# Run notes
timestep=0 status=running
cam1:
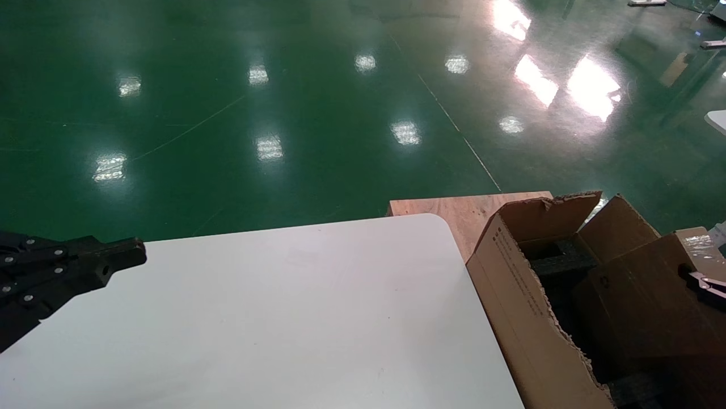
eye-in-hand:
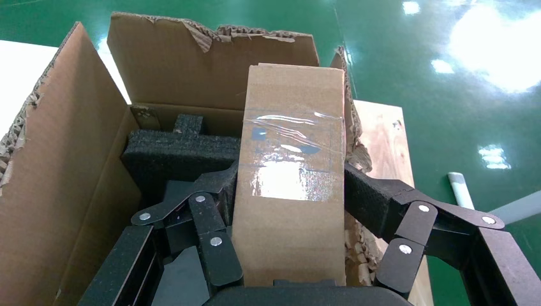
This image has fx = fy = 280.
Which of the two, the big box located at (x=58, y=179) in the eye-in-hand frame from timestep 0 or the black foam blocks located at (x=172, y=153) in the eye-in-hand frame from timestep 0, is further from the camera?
The black foam blocks
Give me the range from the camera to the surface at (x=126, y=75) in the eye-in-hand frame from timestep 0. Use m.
0.39 m
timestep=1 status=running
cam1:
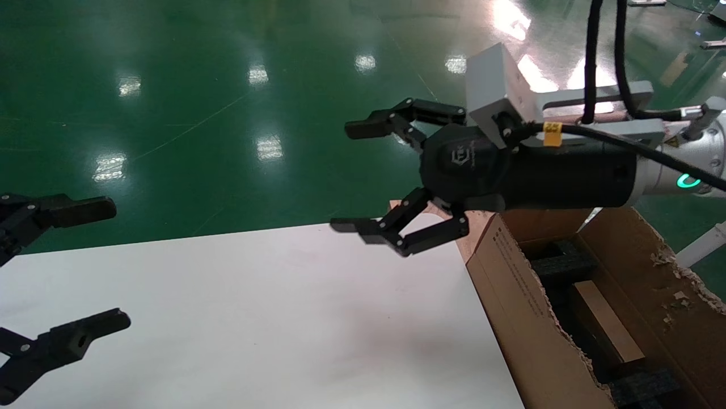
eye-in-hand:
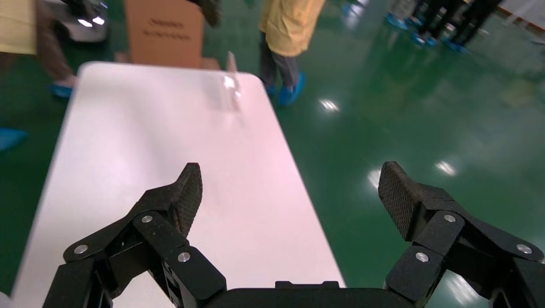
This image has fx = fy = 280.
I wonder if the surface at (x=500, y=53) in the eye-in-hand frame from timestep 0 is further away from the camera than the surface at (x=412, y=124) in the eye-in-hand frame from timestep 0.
Yes
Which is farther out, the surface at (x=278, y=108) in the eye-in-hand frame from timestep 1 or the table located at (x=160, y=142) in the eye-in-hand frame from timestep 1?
The surface at (x=278, y=108) in the eye-in-hand frame from timestep 1
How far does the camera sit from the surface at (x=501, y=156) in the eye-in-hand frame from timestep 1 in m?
2.27 m
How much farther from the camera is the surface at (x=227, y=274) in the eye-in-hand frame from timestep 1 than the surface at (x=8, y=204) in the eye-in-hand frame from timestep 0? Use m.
0.31 m
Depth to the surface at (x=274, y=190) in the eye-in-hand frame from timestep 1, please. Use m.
0.69 m
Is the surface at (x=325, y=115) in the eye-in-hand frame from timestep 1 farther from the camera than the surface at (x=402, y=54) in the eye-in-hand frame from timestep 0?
Yes
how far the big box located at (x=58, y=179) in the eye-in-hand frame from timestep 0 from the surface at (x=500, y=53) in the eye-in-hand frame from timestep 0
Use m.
2.44 m
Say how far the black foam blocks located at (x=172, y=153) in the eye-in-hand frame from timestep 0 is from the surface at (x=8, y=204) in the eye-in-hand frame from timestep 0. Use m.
0.19 m
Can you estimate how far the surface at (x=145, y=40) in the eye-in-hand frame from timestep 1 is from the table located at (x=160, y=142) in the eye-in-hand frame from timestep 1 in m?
0.96 m
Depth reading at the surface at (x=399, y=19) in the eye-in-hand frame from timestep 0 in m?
1.84 m
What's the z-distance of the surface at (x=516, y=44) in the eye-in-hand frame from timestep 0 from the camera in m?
1.90 m
